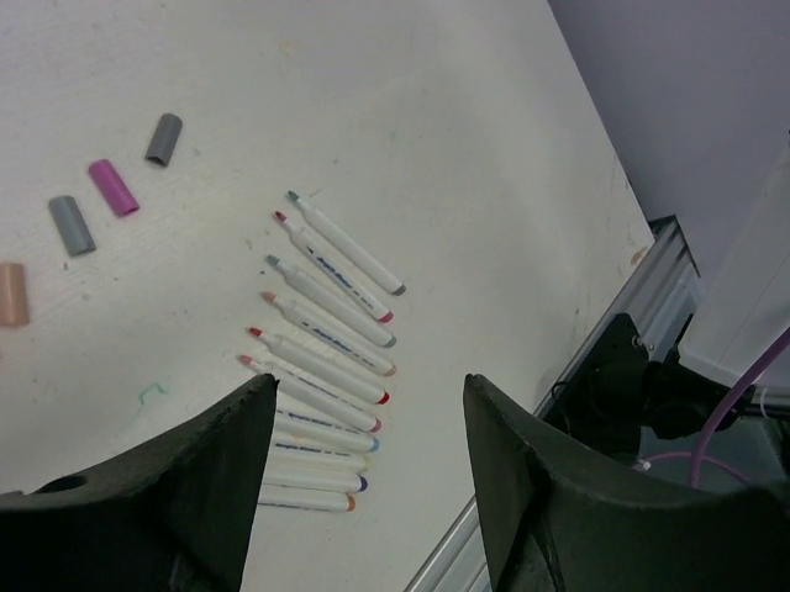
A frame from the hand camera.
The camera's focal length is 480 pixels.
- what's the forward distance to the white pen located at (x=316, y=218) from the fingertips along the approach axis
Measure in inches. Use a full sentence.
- In the gripper's forward direction, the gap from the tips to the white pen located at (x=316, y=218) measures 7.4in.
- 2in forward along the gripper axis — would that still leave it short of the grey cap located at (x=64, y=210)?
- Yes
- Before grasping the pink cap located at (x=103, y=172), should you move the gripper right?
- No
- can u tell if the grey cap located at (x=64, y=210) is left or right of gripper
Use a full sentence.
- Measured against the claw, the grey cap located at (x=64, y=210) lies left.
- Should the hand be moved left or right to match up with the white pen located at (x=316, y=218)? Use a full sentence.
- The white pen located at (x=316, y=218) is positioned to the gripper's left.
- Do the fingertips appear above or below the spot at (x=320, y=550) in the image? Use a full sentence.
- In the image, the fingertips are above the spot at (x=320, y=550).
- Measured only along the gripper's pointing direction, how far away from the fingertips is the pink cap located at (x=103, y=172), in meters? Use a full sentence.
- Along where the gripper points, the separation between its tips and the pink cap located at (x=103, y=172) is 0.149m.
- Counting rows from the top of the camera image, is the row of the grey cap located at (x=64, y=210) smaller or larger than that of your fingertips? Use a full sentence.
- The row number is smaller for the grey cap located at (x=64, y=210).
